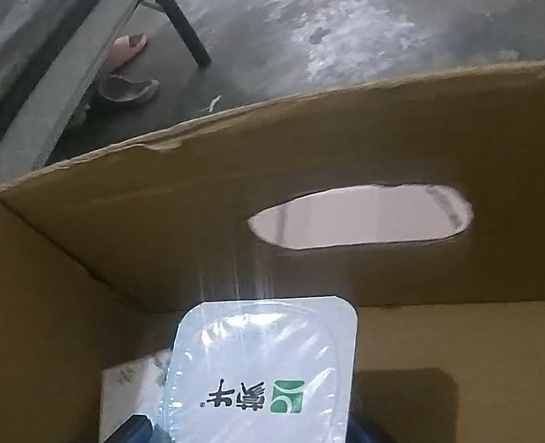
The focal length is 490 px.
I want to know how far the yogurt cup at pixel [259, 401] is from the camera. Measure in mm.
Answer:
115 mm
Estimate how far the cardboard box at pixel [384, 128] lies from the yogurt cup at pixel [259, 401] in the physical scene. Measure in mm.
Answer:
77 mm
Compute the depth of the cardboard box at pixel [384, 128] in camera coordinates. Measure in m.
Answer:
0.130 m
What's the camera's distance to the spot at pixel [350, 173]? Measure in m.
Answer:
0.146 m
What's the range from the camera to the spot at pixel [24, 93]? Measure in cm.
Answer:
68.0 cm
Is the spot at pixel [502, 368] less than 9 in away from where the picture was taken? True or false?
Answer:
true
